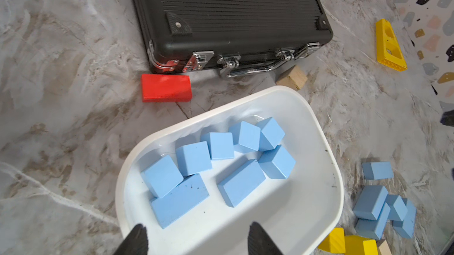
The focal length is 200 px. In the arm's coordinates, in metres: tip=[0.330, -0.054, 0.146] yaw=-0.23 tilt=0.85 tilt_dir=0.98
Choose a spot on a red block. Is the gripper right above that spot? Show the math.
Red block: at (163, 88)
Where the gripper would land: (155, 208)
Offset right in the image ≈ 0.002 m
Offset up in the image ≈ 0.125 m
Image right, in the arm's axes = (cos(yaw), sin(yaw)) = (cos(-0.23), sin(-0.23)) = (0.974, -0.228)
Image up, in the arm's axes = (-sin(yaw), cos(yaw)) = (0.228, 0.974)
Move = offset right × image right + offset up × image up = 0.002 × (0.974, -0.228) + 0.125 × (0.228, 0.974) = (0.030, 0.121) m
Target = tip + move = (0.330, -0.054) + (0.030, 0.121) = (0.360, 0.067) m
Length of the move = √(0.030² + 0.121²) = 0.125 m
Lined up (within 0.02 m)? 0.125 ≥ 0.02, so no
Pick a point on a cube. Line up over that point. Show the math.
Cube: at (276, 162)
Where the gripper would land: (155, 208)
Offset right in the image ≈ 0.150 m
Offset up in the image ≈ 0.047 m
Image right, in the arm's axes = (cos(yaw), sin(yaw)) = (cos(-0.23), sin(-0.23)) = (0.974, -0.228)
Image up, in the arm's axes = (-sin(yaw), cos(yaw)) = (0.228, 0.974)
Move = offset right × image right + offset up × image up = 0.150 × (0.974, -0.228) + 0.047 × (0.228, 0.974) = (0.157, 0.012) m
Target = tip + move = (0.330, -0.054) + (0.157, 0.012) = (0.487, -0.042) m
Length of the move = √(0.157² + 0.012²) = 0.157 m
Lined up before moving (within 0.02 m)? 0.157 ≥ 0.02, so no
